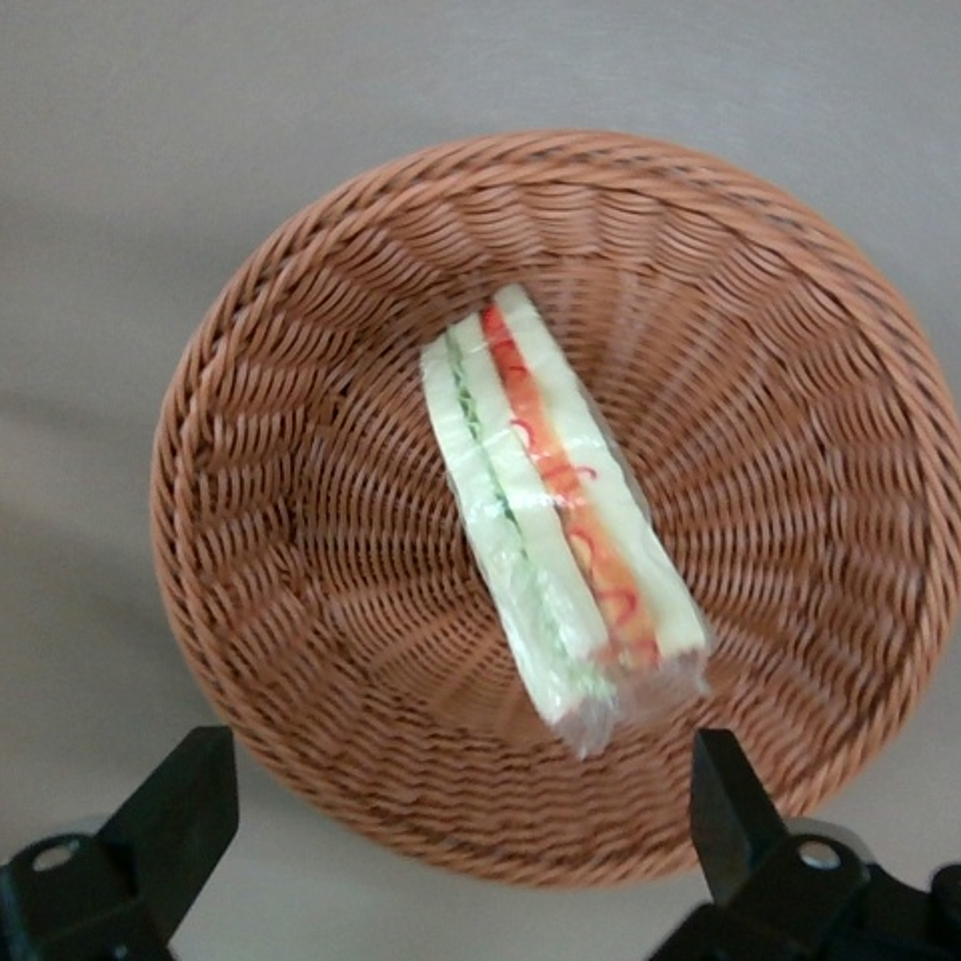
[request] Is the horizontal gap from the basket at pixel (283,401) to the right edge bigger than half the image width?
A) yes B) no
[reply] A) yes
[request] If you ran np.flipud on the photo, which side would the basket at pixel (283,401) appear on, right or left?
A) right B) left
[reply] B) left
